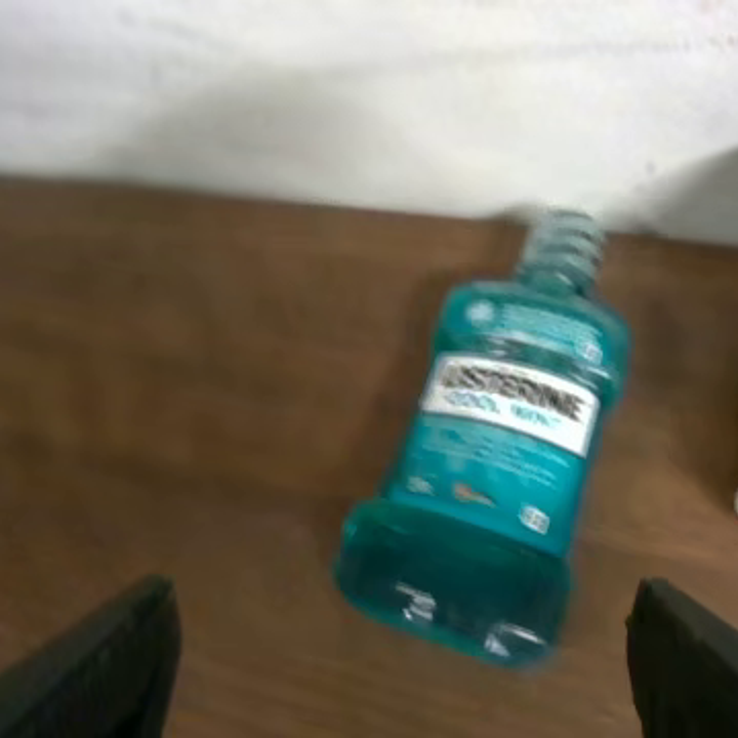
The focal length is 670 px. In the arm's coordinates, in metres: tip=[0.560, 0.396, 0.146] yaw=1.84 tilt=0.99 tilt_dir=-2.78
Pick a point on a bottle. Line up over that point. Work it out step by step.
Bottle: pixel (454, 570)
Spot straight below the gripper: (457, 707)
Error right in the image ≈ 0.003 m
Error up in the image ≈ 0.036 m
Image right, in the arm's axes = (cos(yaw), sin(yaw)) = (cos(1.84), sin(1.84)) = (-0.266, 0.964)
Image up, in the arm's axes = (-sin(yaw), cos(yaw)) = (-0.964, -0.266)
Move = error right * image right + error up * image up = 0.003 * (-0.266, 0.964) + 0.036 * (-0.964, -0.266) = (-0.036, -0.007) m
Target = tip + move = (0.560, 0.396) + (-0.036, -0.007) = (0.524, 0.389) m
Length of the move = sqrt((-0.036)^2 + (-0.007)^2) = 0.037 m
Already lined up (within 0.02 m)? 0.037 >= 0.02, so no
